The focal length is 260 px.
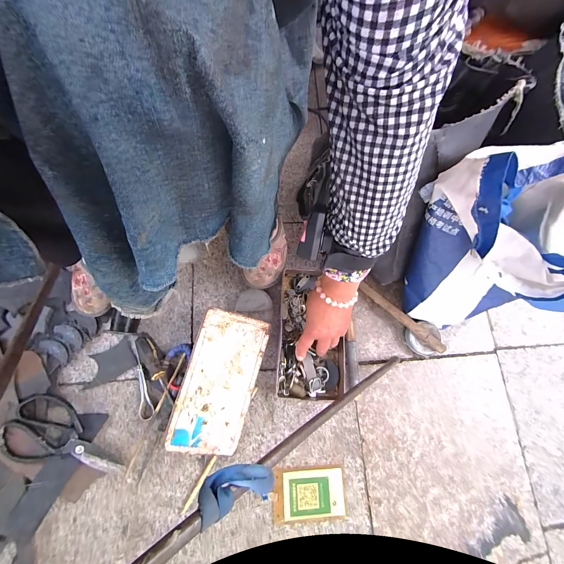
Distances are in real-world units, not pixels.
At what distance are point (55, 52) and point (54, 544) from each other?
0.614 meters

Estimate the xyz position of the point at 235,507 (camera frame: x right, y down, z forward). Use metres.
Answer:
(-0.074, 0.362, 0.411)

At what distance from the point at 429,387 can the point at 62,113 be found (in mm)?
577

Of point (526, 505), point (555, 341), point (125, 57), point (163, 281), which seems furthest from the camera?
point (555, 341)

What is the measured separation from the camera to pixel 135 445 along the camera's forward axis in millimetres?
423

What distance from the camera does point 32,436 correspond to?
395 millimetres

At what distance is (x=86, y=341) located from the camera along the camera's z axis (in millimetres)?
453

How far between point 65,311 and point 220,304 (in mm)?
274

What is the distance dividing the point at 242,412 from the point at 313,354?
15.4 centimetres

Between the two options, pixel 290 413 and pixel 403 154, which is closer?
pixel 403 154

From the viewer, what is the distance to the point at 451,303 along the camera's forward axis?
444 millimetres

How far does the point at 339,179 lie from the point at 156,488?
52.6cm

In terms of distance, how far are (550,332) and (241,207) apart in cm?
63.8

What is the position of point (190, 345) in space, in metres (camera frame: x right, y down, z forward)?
(-0.165, 0.113, 0.457)

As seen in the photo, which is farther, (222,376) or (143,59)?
(222,376)

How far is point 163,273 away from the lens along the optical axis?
188mm

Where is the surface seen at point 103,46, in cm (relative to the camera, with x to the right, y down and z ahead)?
(-6.8, -9.0, 9.7)

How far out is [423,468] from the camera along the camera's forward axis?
0.431 m

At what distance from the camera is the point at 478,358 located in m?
0.478

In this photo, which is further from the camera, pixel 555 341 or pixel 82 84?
pixel 555 341

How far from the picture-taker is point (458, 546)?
15.79 inches

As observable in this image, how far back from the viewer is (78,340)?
0.448 meters

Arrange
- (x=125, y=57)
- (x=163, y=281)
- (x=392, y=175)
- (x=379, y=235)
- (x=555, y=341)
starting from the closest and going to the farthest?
(x=125, y=57)
(x=163, y=281)
(x=392, y=175)
(x=379, y=235)
(x=555, y=341)
